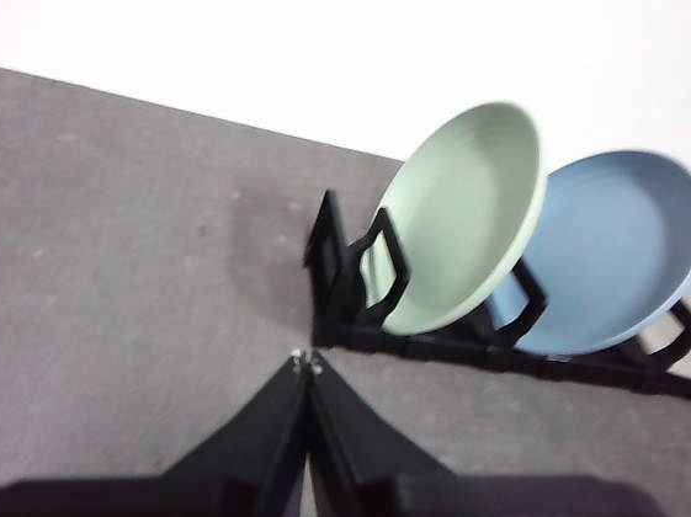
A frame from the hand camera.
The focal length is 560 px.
hand lateral shift for the light blue plate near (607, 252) = right 26 cm
distance from fingertips to the rack near (347, 323) = 31 cm
the light blue plate ahead of fingertips along the approach axis = 33 cm
